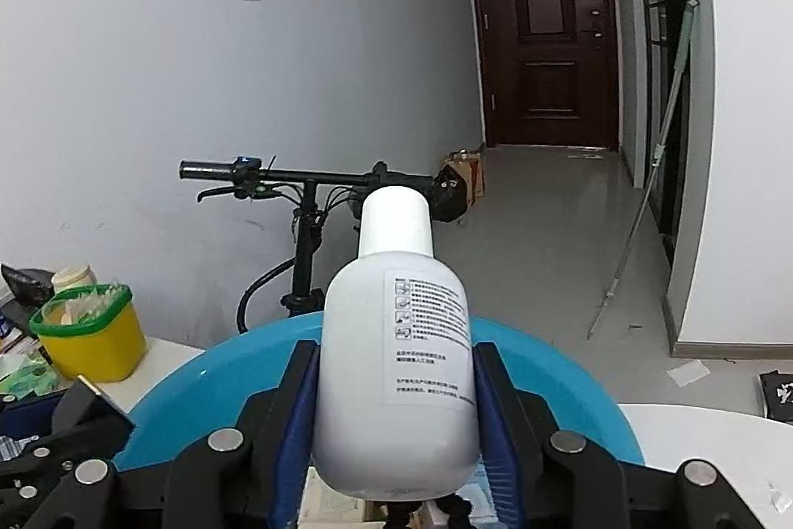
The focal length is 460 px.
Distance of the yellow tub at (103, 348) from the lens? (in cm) 44.1 cm
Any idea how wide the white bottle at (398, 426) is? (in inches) 1.5 in
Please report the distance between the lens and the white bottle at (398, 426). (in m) 0.095 m
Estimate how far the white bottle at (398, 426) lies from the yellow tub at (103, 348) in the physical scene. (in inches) 19.1 in
